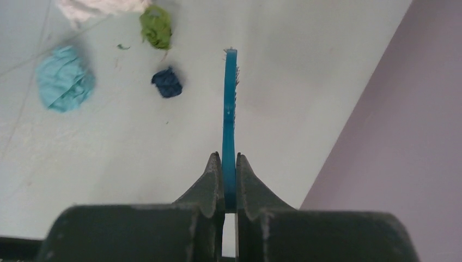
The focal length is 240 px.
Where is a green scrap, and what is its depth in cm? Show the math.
Location: (154, 19)
Edges: (142, 28), (170, 26)
Size in the image = √((170 - 142)² + (28 - 26)²) = 28 px
True size ≈ 2.9 cm
Depth = focal length × true size / size in the image = 240 × 2.9 / 28 = 24.9 cm
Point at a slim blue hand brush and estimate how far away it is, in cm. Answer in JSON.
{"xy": [228, 179], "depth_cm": 10.0}
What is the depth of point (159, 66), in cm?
27.1
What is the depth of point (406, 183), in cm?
35.1
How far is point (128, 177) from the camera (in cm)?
29.8
